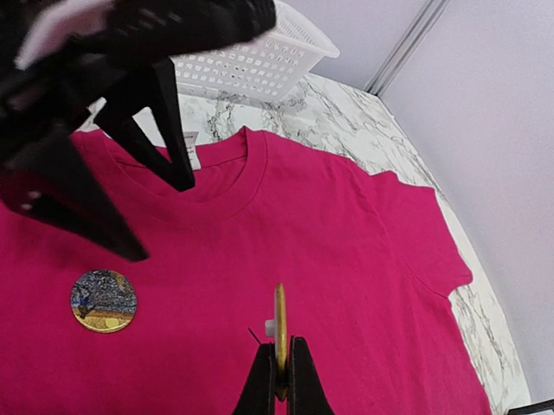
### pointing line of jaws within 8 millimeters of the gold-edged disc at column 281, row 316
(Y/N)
N

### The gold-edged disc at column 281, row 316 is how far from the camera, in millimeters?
Around 87 millimeters

